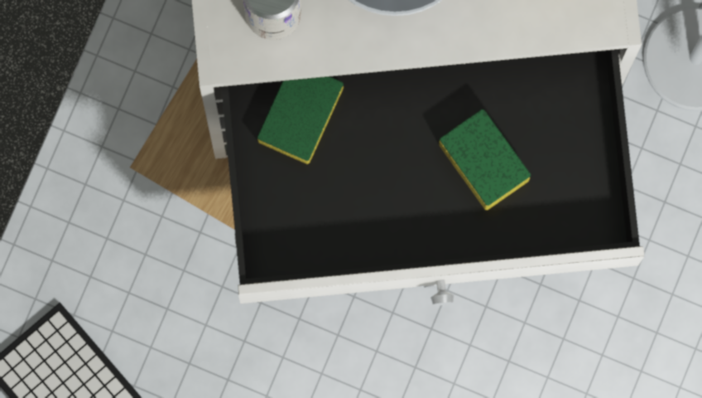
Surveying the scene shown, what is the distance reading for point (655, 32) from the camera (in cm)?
423.9

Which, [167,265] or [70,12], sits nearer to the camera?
[167,265]

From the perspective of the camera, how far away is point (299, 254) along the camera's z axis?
3.791 metres

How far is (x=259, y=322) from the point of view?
4.191 metres

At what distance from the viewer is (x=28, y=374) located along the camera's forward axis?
163.98 inches

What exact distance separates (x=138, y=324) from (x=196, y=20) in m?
0.595

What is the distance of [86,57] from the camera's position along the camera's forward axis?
4244 mm

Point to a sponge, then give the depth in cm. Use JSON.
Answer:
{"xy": [484, 159], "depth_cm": 377.3}

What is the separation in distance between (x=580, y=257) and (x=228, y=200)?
66.2cm

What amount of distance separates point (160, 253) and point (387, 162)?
0.506m

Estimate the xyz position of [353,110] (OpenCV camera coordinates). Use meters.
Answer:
(0.002, -0.105, 3.817)

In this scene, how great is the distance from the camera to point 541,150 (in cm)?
381.1

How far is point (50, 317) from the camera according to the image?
4.176m

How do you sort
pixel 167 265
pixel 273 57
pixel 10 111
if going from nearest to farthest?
pixel 273 57
pixel 167 265
pixel 10 111

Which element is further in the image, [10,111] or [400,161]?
[10,111]

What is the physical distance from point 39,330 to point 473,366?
22.31 inches

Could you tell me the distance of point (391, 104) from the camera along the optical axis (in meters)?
3.819

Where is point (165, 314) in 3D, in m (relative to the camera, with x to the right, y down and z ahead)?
(-0.241, 0.151, 4.192)
